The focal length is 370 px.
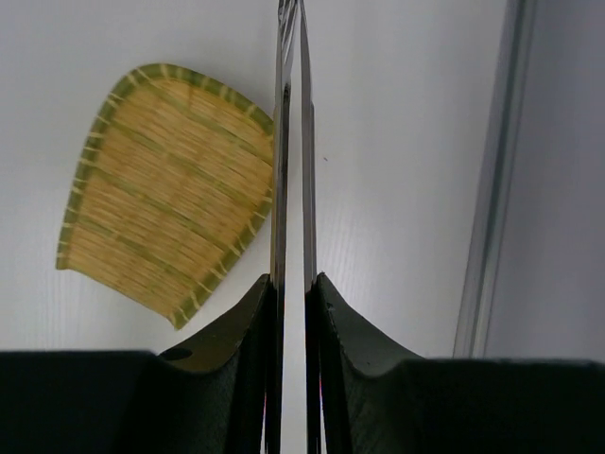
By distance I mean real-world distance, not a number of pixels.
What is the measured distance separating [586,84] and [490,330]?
23.3 centimetres

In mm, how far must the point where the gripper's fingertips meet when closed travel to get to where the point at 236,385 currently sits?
89

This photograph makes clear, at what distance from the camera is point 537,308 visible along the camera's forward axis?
1.069 ft

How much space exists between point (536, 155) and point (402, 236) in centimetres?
14.2

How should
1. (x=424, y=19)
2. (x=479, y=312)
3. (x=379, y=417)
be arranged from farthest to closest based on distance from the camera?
(x=479, y=312)
(x=424, y=19)
(x=379, y=417)

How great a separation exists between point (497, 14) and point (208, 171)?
1.014ft

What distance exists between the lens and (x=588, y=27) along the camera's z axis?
29.1 centimetres

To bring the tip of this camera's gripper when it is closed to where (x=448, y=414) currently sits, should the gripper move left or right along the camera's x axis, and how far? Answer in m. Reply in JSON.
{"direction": "right", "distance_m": 0.016}

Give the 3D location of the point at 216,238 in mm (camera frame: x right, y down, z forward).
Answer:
(-79, 8, 339)

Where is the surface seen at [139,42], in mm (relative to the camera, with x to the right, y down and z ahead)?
(-151, -174, 339)

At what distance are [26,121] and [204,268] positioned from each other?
0.716 ft

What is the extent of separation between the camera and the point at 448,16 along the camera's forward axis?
0.343m

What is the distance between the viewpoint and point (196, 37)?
34.0cm

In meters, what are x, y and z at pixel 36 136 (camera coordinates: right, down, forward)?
(-0.251, -0.088, 0.345)

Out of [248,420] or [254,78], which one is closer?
[248,420]

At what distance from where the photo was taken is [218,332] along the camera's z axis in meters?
0.089

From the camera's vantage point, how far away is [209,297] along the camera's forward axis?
0.328 m

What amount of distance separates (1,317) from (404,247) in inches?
15.77

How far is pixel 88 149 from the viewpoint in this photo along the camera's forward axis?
1.033 ft

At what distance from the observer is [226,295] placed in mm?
362

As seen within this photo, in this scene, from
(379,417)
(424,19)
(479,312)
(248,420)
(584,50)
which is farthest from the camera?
(479,312)

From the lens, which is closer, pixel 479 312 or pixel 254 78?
pixel 254 78

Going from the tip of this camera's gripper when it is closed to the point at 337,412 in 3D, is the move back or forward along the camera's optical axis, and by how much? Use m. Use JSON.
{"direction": "back", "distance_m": 0.080}

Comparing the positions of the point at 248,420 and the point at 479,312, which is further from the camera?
the point at 479,312

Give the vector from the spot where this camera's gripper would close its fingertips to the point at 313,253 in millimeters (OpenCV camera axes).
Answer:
(14, 2, 208)

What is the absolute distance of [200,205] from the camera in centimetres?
34.6

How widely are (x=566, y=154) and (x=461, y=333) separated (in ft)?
0.621
